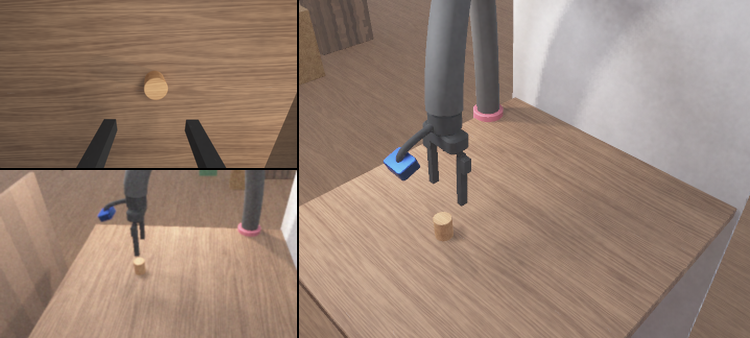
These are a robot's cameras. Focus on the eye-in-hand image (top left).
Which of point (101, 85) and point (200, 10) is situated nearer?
point (200, 10)

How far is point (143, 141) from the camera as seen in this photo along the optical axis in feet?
0.98

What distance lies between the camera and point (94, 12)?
20.3 cm

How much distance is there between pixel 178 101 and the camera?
261 millimetres

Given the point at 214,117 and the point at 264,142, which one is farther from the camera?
the point at 264,142

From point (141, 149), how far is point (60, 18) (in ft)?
1.08

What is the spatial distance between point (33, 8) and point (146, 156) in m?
0.39

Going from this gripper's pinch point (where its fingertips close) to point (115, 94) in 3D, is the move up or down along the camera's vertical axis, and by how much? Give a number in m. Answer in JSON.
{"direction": "up", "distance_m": 0.022}

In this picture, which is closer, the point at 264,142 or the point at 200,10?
the point at 200,10

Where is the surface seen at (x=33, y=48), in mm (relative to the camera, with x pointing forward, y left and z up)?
(222, 215, 67)

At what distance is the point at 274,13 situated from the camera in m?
0.20

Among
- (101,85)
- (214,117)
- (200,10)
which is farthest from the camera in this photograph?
(214,117)

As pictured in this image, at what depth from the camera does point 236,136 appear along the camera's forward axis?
0.29 m

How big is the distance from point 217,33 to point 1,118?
49.8cm

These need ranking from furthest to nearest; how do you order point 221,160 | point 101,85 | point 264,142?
point 264,142 > point 101,85 > point 221,160

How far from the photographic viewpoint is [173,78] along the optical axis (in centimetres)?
24.3

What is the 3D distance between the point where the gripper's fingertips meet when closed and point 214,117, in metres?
0.21

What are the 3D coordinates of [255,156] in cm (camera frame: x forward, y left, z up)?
(31.7, -28.6, -19.6)

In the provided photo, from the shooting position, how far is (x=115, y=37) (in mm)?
216

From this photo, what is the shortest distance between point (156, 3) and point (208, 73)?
0.534ft

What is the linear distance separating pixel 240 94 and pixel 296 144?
6.079 ft

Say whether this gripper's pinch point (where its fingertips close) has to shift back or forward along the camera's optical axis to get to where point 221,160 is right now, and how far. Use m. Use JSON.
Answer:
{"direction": "back", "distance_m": 0.047}

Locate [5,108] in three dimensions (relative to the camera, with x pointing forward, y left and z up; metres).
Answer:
(0.264, 0.320, -0.054)

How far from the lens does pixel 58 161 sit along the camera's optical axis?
1.046 ft

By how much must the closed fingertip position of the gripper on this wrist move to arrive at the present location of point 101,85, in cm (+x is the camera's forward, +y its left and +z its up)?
(11.4, 10.1, 4.2)

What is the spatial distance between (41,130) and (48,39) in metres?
0.22

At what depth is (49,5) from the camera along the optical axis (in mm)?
199
